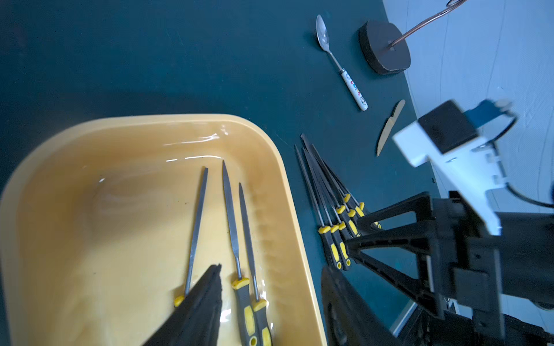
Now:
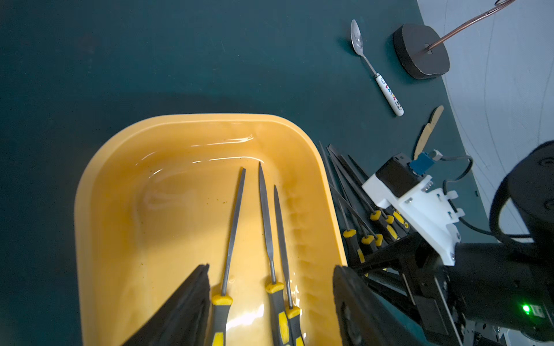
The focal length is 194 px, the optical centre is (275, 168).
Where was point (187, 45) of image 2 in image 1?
[140, 39]
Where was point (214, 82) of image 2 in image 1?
[172, 78]
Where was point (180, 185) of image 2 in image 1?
[136, 188]
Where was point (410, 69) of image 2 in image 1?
[374, 64]
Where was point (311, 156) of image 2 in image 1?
[272, 155]
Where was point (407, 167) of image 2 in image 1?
moved
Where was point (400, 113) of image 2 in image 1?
[364, 108]
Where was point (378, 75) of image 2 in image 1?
[344, 71]
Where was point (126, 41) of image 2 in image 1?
[65, 33]
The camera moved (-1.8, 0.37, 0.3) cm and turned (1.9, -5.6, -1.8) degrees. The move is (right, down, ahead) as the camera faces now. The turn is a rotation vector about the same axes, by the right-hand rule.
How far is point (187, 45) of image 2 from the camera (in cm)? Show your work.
In image 1: (140, 39)
Lens distortion: small, but non-square pixels can throw off triangulation
Depth ≈ 20.5 cm
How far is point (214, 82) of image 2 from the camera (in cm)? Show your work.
In image 1: (172, 78)
Lens distortion: small
Without the rotation = (172, 78) rotated by (-1.9, 5.6, 1.8) degrees = (199, 87)
Disparity in x = 199 − 214 = -15 px
Pixels from centre = 199 − 275 = -76 px
Depth = (focal length × move right − pixels from centre × move ahead) ÷ disparity = (194 × (-1.8) − (-76) × 0.3) ÷ (-15) = (-349.2 − (-22.8)) ÷ (-15) = -326.4 ÷ (-15) = 21.8 cm
